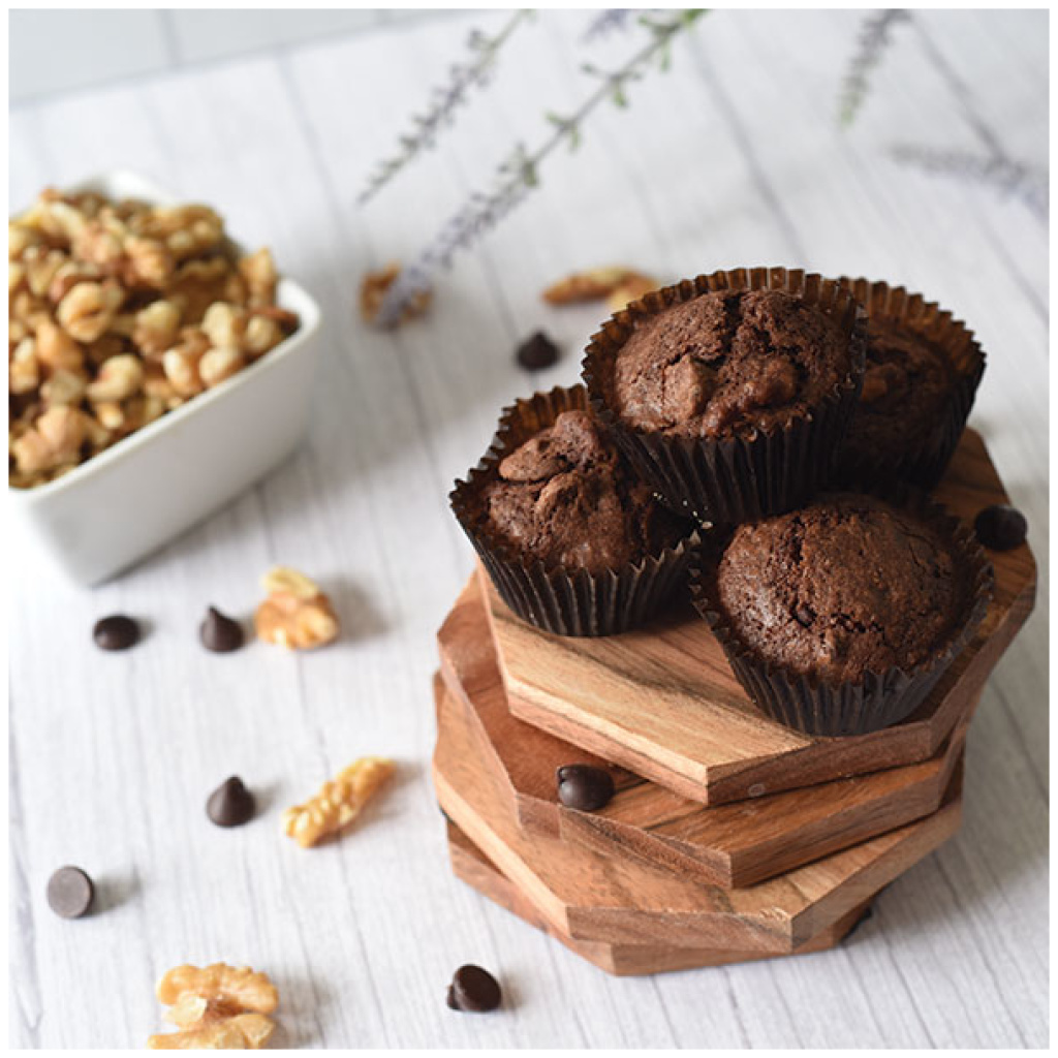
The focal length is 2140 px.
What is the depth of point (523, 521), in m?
0.393
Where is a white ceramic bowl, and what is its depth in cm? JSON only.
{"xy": [173, 447], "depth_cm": 48.4}
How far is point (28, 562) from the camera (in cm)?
49.6
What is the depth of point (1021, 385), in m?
0.522
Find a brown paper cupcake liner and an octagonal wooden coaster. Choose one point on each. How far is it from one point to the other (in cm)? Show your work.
Brown paper cupcake liner: pixel (875, 687), depth ≈ 37.6 cm
Octagonal wooden coaster: pixel (711, 713), depth ≈ 39.3 cm
Difference across the image ≈ 2.8 cm
Depth difference = 39.3 - 37.6 = 1.7 cm
Total distance = sqrt(difference across the image^2 + depth difference^2) = sqrt(2.8^2 + 1.7^2) = 3.3 cm
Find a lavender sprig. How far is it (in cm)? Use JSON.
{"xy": [526, 170], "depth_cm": 52.4}
